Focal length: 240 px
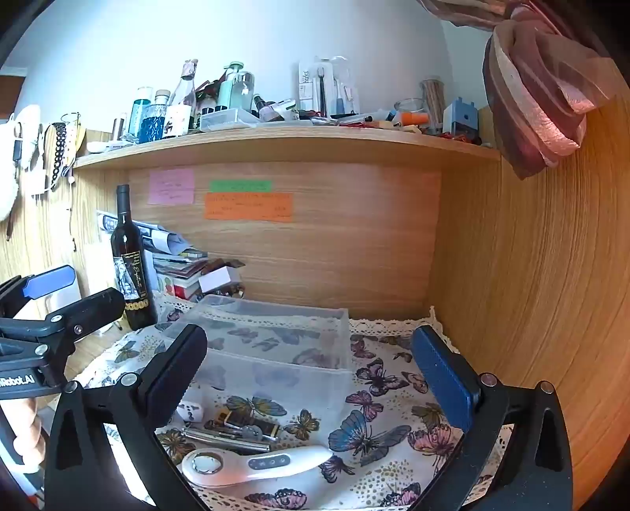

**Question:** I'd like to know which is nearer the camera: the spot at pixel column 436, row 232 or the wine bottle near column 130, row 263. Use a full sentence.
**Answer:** In this photo, of the spot at pixel column 436, row 232 and the wine bottle near column 130, row 263, the one closer to the camera is the wine bottle near column 130, row 263.

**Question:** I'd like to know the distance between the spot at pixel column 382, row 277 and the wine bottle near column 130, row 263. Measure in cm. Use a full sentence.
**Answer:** The spot at pixel column 382, row 277 and the wine bottle near column 130, row 263 sit about 51.5 cm from each other.

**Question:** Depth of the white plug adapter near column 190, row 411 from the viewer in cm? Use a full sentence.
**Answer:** The z-distance from the camera to the white plug adapter near column 190, row 411 is 21.6 cm.

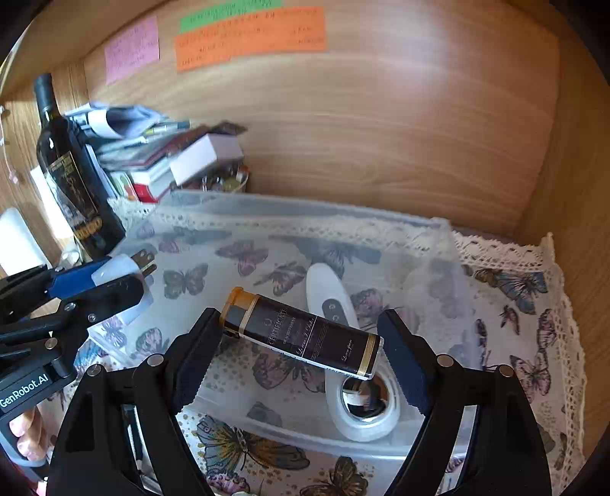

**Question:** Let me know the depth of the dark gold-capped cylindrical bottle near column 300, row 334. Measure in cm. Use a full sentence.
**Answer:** The distance between the camera and the dark gold-capped cylindrical bottle near column 300, row 334 comes out to 10.0 cm.

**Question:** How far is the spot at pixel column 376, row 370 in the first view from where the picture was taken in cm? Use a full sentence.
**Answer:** The spot at pixel column 376, row 370 in the first view lies at roughly 34.4 cm from the camera.

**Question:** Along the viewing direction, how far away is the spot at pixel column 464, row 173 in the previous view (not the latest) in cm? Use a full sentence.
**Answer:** The camera sees the spot at pixel column 464, row 173 in the previous view (not the latest) at a depth of 34.0 cm.

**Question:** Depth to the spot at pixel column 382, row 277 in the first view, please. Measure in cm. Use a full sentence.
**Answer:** The z-distance from the camera to the spot at pixel column 382, row 277 in the first view is 51.4 cm.

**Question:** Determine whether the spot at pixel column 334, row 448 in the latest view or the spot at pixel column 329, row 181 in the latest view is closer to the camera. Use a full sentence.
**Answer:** Of the spot at pixel column 329, row 181 in the latest view and the spot at pixel column 334, row 448 in the latest view, the one nearer the lens is the spot at pixel column 334, row 448 in the latest view.

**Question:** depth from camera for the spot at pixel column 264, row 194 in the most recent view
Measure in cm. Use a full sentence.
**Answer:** Seen from the camera, the spot at pixel column 264, row 194 in the most recent view lies at a depth of 33.7 cm.

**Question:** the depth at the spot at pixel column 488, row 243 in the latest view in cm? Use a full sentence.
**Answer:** The distance between the lens and the spot at pixel column 488, row 243 in the latest view is 21.0 cm.

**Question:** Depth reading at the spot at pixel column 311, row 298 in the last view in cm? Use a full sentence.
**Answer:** The distance from the camera to the spot at pixel column 311, row 298 in the last view is 18.0 cm.

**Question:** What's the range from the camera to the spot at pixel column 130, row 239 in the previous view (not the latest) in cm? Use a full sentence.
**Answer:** The spot at pixel column 130, row 239 in the previous view (not the latest) lies at roughly 35.6 cm from the camera.

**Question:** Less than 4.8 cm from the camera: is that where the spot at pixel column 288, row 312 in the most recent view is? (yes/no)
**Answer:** no

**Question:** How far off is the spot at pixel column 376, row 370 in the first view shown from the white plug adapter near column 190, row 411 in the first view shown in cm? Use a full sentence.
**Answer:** From the white plug adapter near column 190, row 411 in the first view shown to the spot at pixel column 376, row 370 in the first view shown it is 27.6 cm.

